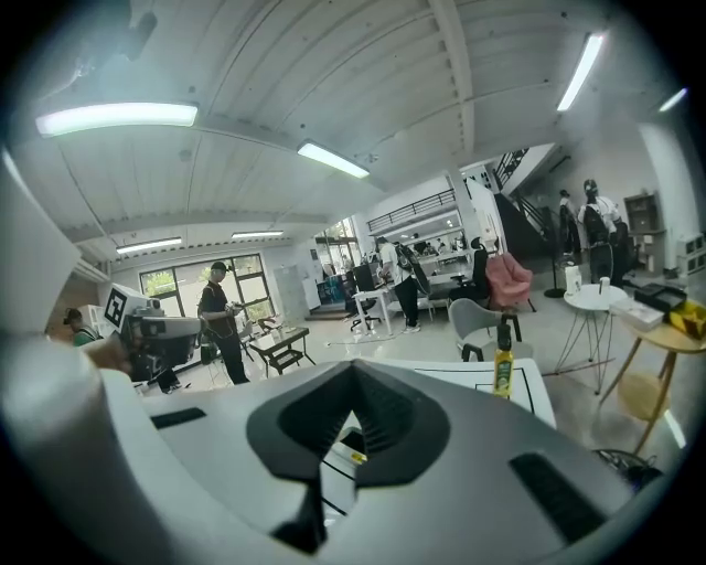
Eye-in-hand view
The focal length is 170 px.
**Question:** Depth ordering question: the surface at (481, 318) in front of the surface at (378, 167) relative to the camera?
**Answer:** Yep.

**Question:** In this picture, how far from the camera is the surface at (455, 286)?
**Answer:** Its depth is about 8.4ft.

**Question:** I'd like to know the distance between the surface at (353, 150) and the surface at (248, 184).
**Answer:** Around 5.4ft.

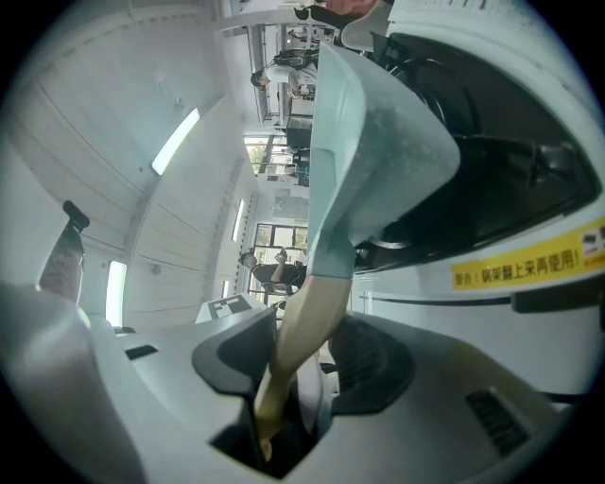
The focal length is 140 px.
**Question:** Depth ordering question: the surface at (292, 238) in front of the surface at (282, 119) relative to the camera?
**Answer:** Nope.

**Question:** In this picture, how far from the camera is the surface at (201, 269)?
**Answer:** Its depth is about 8.5ft.

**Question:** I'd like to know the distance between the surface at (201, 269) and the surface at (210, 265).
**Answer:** Around 0.8ft.

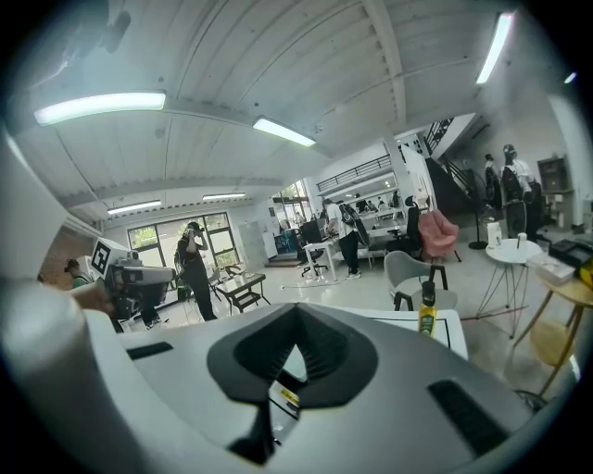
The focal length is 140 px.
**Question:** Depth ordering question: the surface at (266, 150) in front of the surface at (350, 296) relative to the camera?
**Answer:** Nope.

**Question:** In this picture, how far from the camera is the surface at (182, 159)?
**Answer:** Its depth is about 6.1ft.

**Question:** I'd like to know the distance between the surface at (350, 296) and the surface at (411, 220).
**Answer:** Around 5.2ft.

